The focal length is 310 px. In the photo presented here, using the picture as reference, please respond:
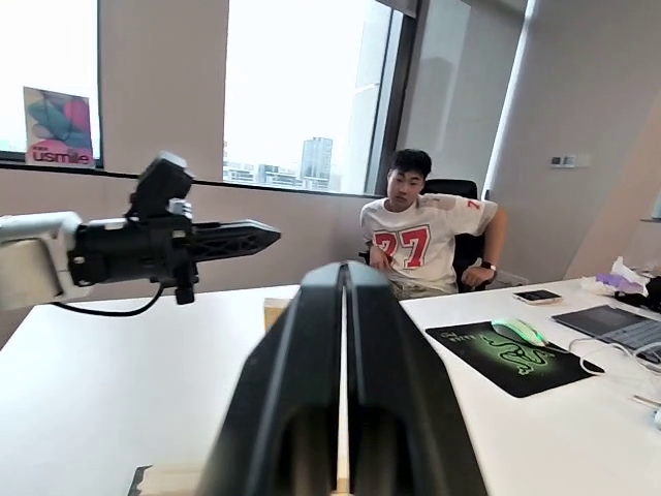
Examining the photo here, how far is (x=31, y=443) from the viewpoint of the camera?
12.94 inches

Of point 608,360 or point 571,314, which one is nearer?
point 608,360

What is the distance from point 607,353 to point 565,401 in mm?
300

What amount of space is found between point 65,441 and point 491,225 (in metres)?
1.52

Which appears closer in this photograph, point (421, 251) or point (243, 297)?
point (243, 297)

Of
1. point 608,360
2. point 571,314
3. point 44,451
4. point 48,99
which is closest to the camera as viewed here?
point 44,451

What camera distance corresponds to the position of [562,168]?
2142 mm

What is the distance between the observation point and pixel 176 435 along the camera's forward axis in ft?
1.20

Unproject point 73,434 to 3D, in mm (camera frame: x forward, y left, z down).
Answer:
(349, 295, 193)

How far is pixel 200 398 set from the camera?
16.78 inches

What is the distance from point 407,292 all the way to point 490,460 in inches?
46.72

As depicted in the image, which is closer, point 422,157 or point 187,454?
point 187,454

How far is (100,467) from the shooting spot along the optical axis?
12.43 inches

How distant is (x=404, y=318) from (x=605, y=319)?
3.642ft

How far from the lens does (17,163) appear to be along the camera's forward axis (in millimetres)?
1220

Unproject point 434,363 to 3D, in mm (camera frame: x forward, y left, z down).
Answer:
(66, -20, 21)

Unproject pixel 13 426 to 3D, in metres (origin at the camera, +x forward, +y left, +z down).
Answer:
(0.345, 0.364, 0.185)

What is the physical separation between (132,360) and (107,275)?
0.33 m

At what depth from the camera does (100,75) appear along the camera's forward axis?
1.26 meters

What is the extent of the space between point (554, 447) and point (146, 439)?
0.51 meters

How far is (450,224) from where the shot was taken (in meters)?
1.47

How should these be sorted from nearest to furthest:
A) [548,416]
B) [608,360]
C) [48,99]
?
[548,416] → [608,360] → [48,99]

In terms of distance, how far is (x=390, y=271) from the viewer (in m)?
1.58
